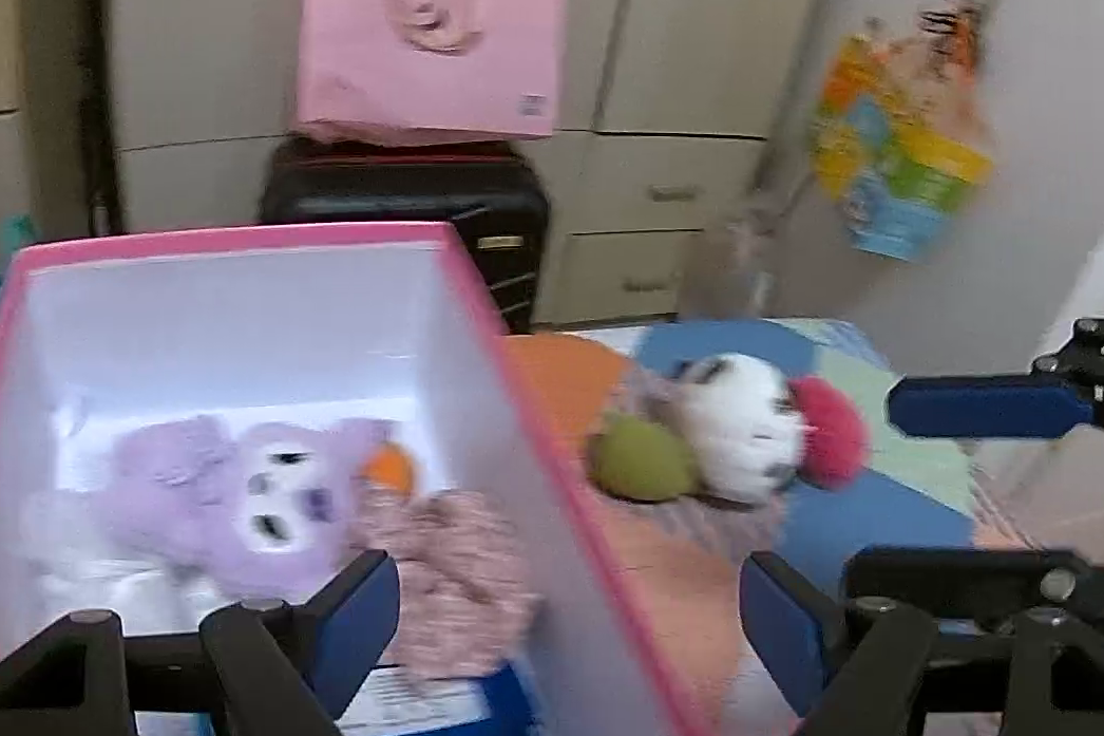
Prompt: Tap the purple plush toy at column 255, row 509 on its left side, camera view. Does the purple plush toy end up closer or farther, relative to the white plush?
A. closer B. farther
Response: A. closer

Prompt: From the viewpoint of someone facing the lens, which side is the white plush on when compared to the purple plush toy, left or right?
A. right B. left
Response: B. left

